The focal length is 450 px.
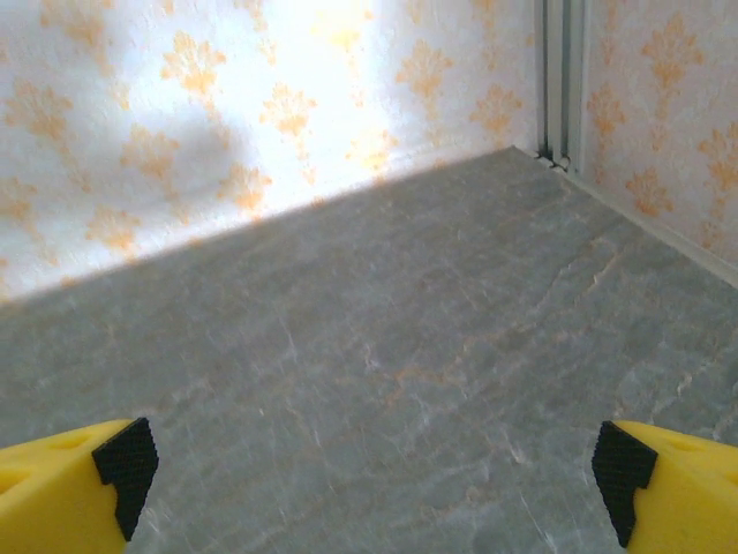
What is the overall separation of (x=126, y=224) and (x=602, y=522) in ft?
1.561

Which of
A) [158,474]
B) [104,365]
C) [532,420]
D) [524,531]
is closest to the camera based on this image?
[524,531]

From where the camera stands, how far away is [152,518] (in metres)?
0.234

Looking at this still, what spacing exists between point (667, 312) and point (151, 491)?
1.036 ft

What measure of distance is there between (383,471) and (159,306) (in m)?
0.267

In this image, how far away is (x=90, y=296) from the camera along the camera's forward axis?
0.438 meters

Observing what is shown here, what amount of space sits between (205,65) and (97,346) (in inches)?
10.40

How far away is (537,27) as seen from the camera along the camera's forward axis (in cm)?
45.2

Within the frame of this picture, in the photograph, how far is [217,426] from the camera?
274 mm

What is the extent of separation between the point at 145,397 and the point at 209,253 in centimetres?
18.0

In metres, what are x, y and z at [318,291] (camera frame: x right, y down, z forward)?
(-0.044, 0.015, 0.362)

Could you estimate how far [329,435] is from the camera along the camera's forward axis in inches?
9.93

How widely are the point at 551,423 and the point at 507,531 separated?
6.0 centimetres

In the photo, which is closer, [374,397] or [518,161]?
[374,397]

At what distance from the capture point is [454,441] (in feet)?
0.762

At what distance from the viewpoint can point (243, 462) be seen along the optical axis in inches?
9.82

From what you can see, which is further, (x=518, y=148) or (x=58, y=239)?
(x=518, y=148)

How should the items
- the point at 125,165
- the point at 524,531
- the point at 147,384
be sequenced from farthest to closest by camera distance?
the point at 125,165, the point at 147,384, the point at 524,531

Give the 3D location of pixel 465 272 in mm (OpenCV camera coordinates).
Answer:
(69, 0, 341)

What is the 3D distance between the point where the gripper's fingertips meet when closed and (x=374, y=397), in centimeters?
17.7

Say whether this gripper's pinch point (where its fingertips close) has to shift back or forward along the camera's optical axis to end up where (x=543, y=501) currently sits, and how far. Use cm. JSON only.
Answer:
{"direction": "forward", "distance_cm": 10.6}

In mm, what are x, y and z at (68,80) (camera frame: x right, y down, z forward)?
(-268, -169, 392)

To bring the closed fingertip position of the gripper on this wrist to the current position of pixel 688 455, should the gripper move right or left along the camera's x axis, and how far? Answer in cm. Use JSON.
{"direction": "right", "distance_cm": 5.2}

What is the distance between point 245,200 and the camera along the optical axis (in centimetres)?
48.0

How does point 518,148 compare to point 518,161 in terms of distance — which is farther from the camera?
point 518,148

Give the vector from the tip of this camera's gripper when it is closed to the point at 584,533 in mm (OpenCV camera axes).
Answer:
(87, 73, 93)

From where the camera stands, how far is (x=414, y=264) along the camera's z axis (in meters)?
0.363
